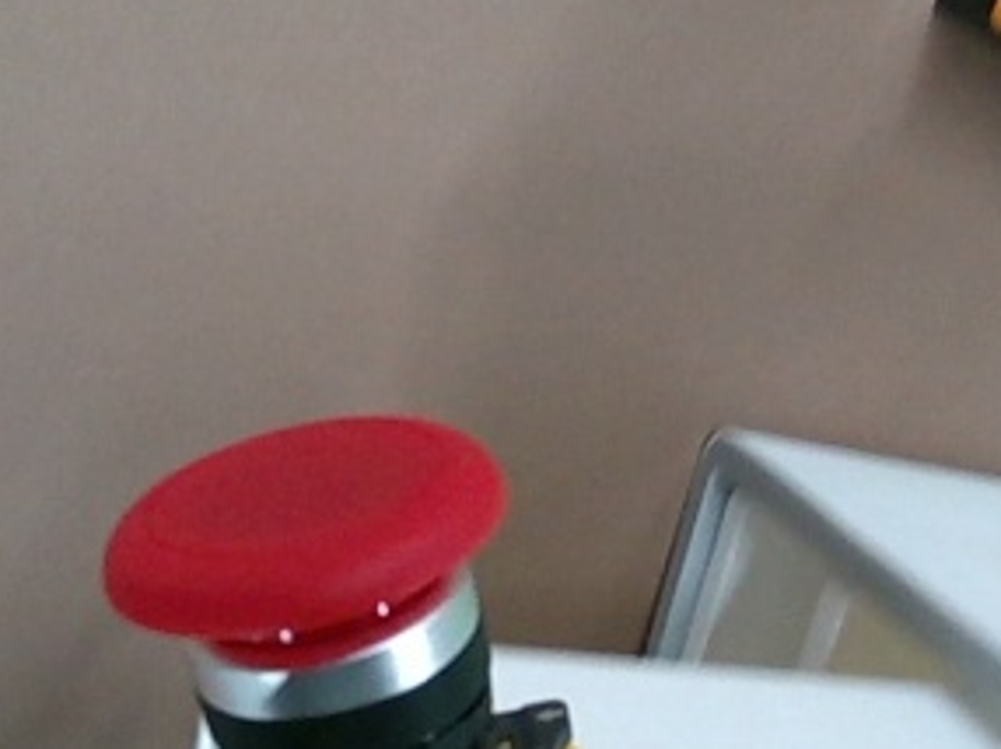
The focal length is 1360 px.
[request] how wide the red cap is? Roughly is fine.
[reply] 4 cm
